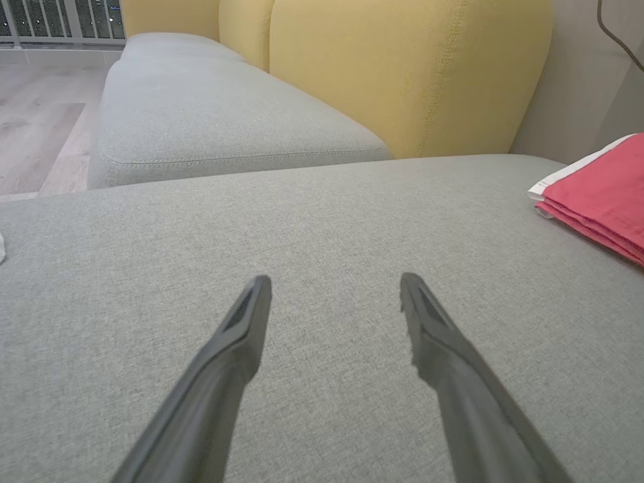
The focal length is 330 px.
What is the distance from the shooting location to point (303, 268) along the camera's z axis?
0.785 feet

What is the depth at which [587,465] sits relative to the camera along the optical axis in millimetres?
151

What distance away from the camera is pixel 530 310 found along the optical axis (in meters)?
0.227

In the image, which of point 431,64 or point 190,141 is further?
point 431,64

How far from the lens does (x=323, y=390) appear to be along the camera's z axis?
6.48 inches

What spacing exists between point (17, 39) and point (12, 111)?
6.290 feet

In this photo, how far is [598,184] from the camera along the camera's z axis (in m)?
0.323

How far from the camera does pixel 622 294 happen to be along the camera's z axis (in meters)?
0.258

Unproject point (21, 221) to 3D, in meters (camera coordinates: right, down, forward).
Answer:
(-0.252, -0.017, 0.275)

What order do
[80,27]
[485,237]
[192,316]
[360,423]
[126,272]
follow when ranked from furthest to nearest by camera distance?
[80,27] > [485,237] > [126,272] > [192,316] > [360,423]

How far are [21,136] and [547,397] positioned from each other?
2036 mm

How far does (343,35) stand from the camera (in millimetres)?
902

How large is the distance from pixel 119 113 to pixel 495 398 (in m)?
0.772

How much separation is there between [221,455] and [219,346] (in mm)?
22

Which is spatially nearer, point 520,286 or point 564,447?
point 564,447

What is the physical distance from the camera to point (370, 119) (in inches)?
32.16

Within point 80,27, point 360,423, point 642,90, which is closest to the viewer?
point 360,423

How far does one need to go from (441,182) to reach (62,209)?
1.330 feet

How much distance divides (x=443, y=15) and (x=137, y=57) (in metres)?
1.136

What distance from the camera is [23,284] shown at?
208 millimetres

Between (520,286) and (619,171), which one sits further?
(619,171)

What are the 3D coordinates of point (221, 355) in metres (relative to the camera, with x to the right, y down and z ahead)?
(-0.022, 0.026, 0.073)

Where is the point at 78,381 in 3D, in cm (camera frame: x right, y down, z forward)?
(-11.9, 6.8, 15.7)
